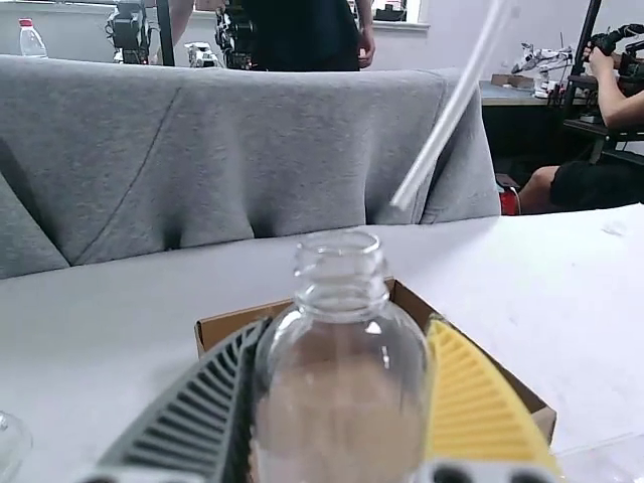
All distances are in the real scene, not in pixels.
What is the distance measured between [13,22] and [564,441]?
171.3cm

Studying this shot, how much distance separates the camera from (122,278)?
0.415 metres

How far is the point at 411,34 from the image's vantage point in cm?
179.4

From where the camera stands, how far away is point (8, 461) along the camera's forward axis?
0.825 feet

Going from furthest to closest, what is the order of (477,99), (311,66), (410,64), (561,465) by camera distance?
(410,64) > (311,66) > (477,99) > (561,465)

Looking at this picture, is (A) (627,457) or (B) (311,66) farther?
(B) (311,66)

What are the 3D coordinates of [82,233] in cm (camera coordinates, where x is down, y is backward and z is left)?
(-0.8, -40.2, 21.2)

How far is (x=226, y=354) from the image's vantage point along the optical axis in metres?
0.102

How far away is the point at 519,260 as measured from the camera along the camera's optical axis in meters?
0.477

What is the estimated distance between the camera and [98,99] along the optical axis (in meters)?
0.339

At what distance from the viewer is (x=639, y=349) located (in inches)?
13.91

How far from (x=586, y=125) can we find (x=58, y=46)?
1689mm

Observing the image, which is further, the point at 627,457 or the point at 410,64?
the point at 410,64

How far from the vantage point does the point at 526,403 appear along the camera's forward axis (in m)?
0.250

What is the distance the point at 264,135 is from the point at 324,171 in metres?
0.073

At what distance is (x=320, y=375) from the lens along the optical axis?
9.7cm

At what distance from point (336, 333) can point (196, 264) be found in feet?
1.202

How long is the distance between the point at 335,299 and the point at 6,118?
1.143ft

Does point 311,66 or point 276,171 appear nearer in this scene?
point 276,171

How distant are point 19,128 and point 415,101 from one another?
1.076 ft

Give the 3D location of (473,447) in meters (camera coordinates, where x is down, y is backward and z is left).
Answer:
(0.036, -0.081, -0.027)

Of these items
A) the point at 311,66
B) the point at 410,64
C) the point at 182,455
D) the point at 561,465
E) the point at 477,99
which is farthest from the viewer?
the point at 410,64

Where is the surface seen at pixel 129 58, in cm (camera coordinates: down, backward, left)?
(-36.2, -89.8, 38.1)
